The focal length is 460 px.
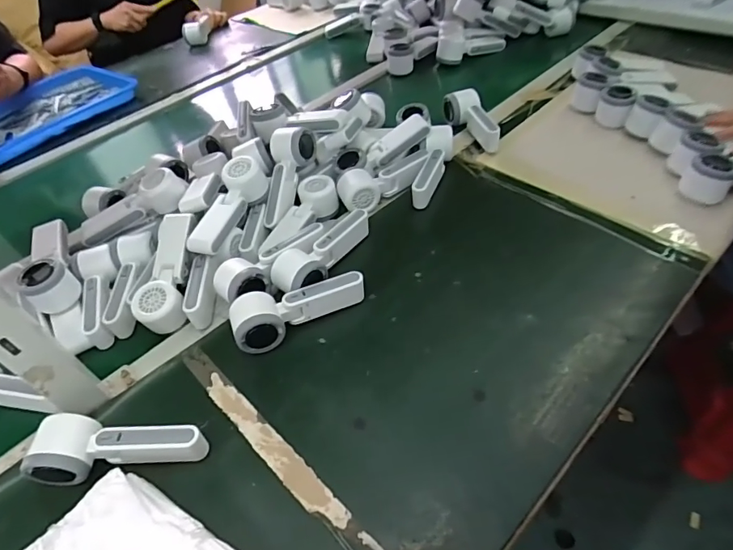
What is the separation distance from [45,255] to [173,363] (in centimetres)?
27.0

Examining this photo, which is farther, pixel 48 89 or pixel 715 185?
pixel 48 89

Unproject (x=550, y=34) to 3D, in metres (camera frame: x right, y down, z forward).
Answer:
(0.429, -0.561, 1.073)

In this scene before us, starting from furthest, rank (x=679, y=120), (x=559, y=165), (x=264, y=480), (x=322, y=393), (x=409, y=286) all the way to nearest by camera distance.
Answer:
1. (x=559, y=165)
2. (x=679, y=120)
3. (x=409, y=286)
4. (x=322, y=393)
5. (x=264, y=480)

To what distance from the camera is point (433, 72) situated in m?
1.075

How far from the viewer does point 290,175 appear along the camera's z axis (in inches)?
27.95

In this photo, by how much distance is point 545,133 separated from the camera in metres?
0.880

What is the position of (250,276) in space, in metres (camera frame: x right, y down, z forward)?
(-0.146, 0.002, 0.578)

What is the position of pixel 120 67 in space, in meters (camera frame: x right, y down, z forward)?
(-0.724, -0.612, 1.357)

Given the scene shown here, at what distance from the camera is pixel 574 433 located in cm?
45.4

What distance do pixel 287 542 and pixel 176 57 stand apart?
1350 mm

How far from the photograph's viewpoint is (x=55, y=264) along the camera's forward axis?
593 millimetres

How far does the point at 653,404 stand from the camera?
1.131 metres

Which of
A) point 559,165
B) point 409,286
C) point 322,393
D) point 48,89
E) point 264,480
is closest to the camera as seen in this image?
point 264,480

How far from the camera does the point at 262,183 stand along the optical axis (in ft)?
2.263

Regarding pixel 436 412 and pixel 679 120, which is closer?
pixel 436 412

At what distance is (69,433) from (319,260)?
0.326 meters

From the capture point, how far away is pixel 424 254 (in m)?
0.647

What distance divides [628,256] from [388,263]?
11.77 inches

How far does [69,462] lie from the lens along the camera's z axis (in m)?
0.451

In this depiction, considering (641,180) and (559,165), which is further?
(559,165)

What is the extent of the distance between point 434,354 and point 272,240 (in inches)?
11.33

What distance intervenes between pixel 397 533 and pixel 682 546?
86.8 cm
